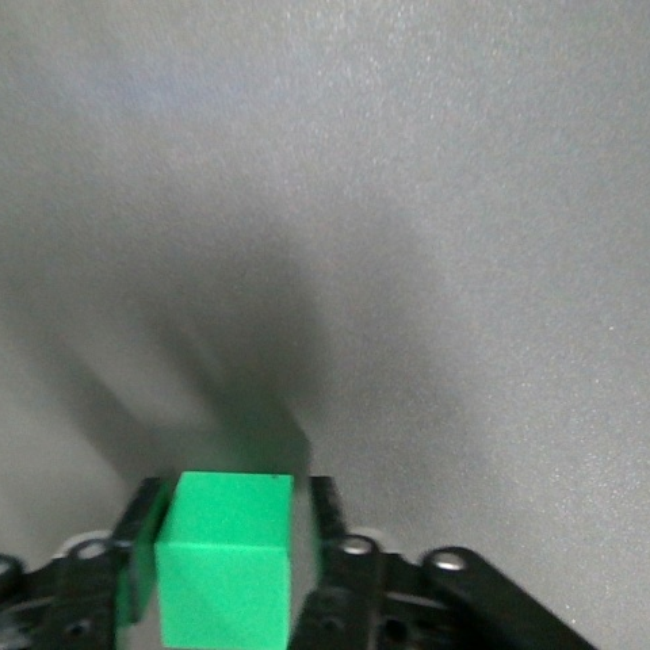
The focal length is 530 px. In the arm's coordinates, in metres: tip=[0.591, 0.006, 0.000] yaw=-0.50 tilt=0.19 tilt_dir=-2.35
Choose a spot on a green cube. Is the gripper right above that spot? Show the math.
Green cube: at (221, 547)
Going straight down, the gripper lands at: (239, 529)
Error right in the picture ≈ -0.001 m
Error up in the picture ≈ 0.018 m (measured parallel to the ground, though from here the point appears below the landing spot)
Picture right, in the arm's axes = (cos(yaw), sin(yaw)) = (cos(-0.50), sin(-0.50)) = (0.878, -0.479)
Picture up, in the arm's axes = (-sin(yaw), cos(yaw)) = (0.479, 0.878)
Move = error right × picture right + error up × picture up = -0.001 × (0.878, -0.479) + 0.018 × (0.479, 0.878) = (0.008, 0.016) m
Goal = tip + move = (0.591, 0.006) + (0.008, 0.016) = (0.599, 0.022) m
Length of the move = √(0.008² + 0.016²) = 0.018 m
Lined up (within 0.02 m)? 0.018 < 0.02, so yes
